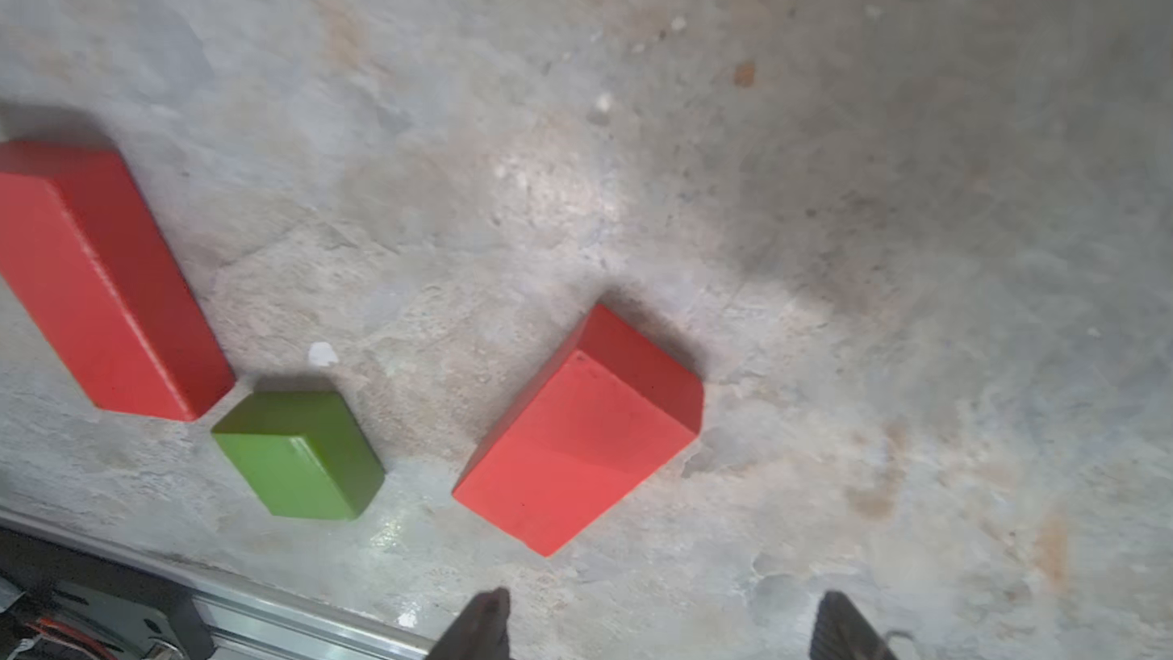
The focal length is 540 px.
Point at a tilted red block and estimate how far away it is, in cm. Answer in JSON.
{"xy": [578, 439], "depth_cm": 11.7}
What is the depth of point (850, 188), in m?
0.095
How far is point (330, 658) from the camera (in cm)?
23.0
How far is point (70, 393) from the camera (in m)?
0.168
